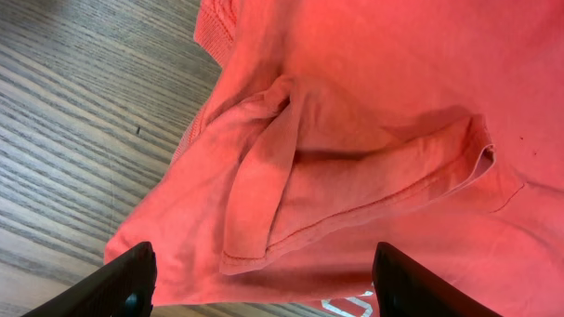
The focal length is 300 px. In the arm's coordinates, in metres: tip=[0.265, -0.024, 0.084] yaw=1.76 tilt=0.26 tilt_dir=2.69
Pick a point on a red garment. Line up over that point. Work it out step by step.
Red garment: pixel (337, 157)
Where the gripper would land: (243, 173)
Gap right in the picture ≈ 0.058 m
Gap up in the picture ≈ 0.007 m
Picture right, in the arm's axes = (cos(yaw), sin(yaw)) = (cos(1.76), sin(1.76)) = (-0.188, 0.982)
Picture up, in the arm's axes = (-sin(yaw), cos(yaw)) = (-0.982, -0.188)
Move = gap right * picture right + gap up * picture up = 0.058 * (-0.188, 0.982) + 0.007 * (-0.982, -0.188) = (-0.018, 0.056) m
Target = tip + move = (0.265, -0.024) + (-0.018, 0.056) = (0.247, 0.032) m
Length of the move = sqrt((-0.018)^2 + 0.056^2) = 0.059 m
Lined up before the move (within 0.02 m)? 0.059 >= 0.02, so no
